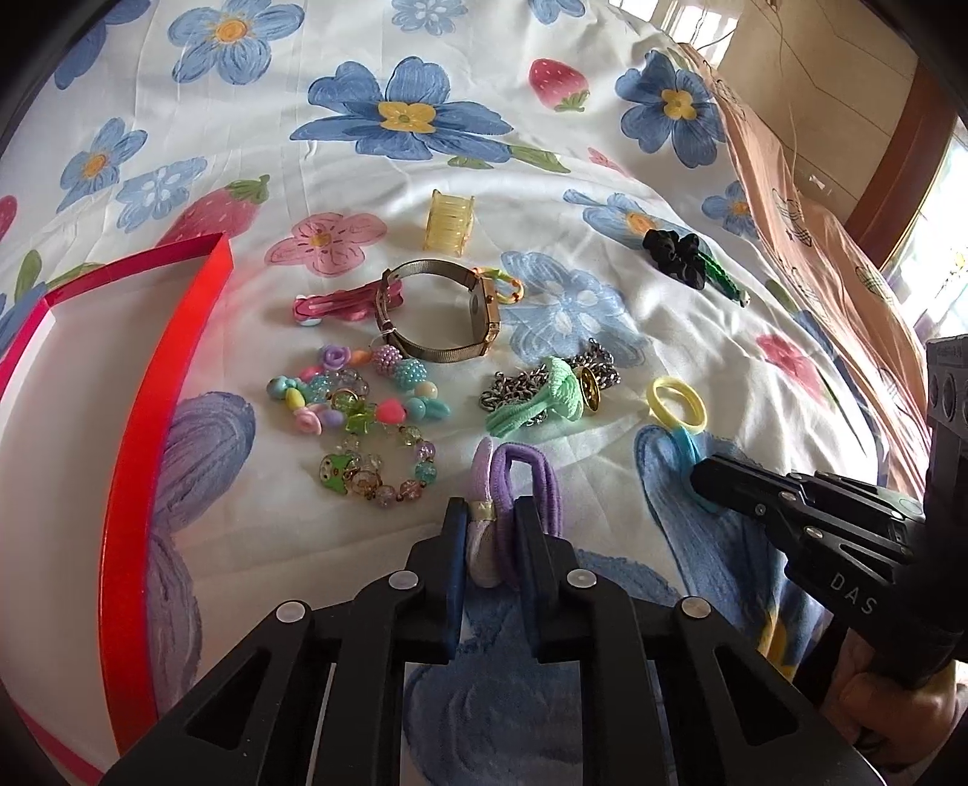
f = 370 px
Along the camera axes (x right, y up, z backward), how far is the watch from the camera in each direction? Give signed values in centimeters.
-0.2, 4.5, -17.5
